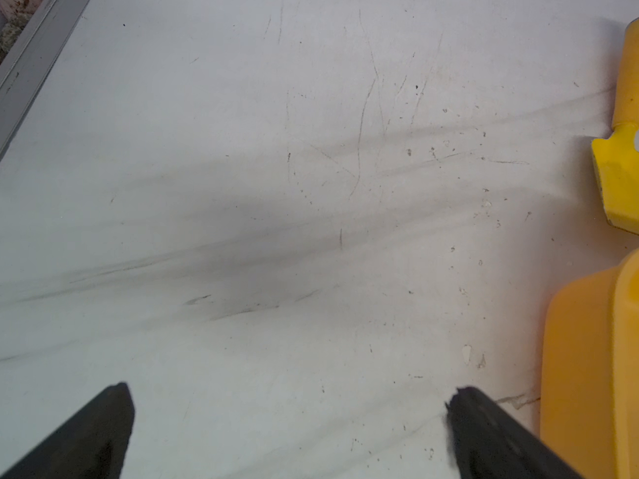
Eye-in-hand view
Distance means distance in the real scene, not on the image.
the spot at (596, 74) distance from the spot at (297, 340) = 35.3 cm
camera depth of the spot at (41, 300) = 20.2 cm
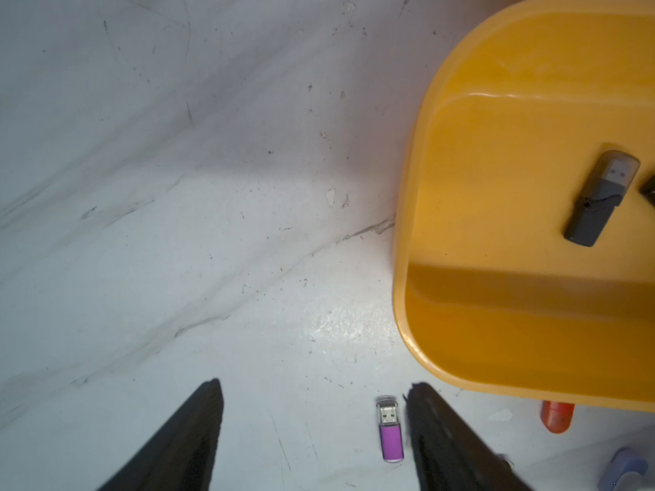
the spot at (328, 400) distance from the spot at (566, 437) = 18.8 cm
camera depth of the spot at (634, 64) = 13.6 cm
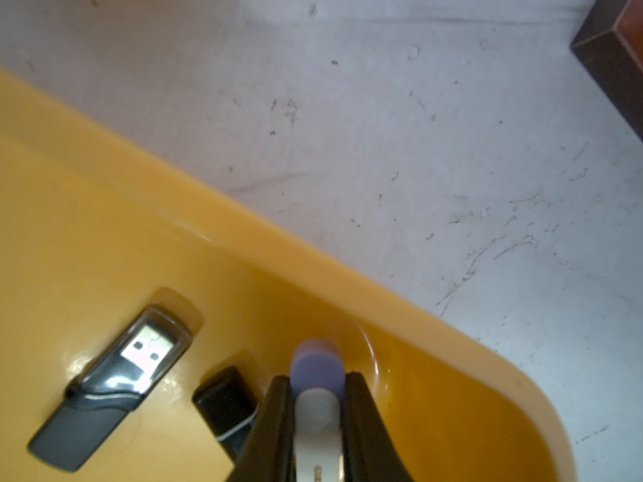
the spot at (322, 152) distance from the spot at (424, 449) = 10.7 cm
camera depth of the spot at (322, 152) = 10.4 cm
